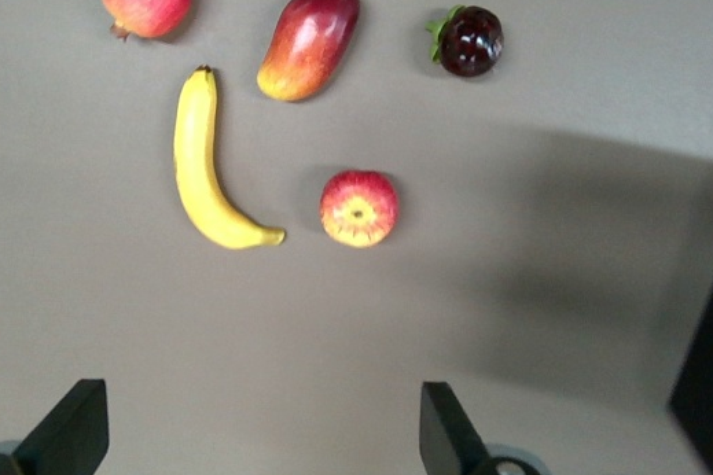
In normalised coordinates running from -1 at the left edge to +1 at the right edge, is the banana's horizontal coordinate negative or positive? Negative.
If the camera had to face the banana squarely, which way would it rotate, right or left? Left.
